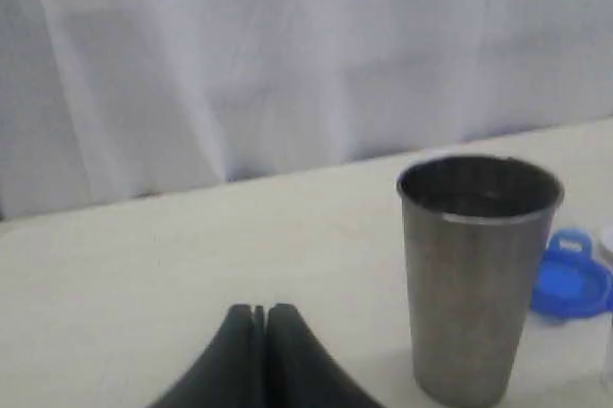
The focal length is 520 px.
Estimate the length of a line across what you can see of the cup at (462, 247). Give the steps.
Actual span ≈ 16.2 cm
Opposite edges: (421, 388), (490, 156)
Apparent span = √((490 − 421)² + (388 − 156)²) = 242 px
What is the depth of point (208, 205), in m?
0.67
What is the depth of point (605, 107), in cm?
74.0
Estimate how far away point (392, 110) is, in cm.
69.2
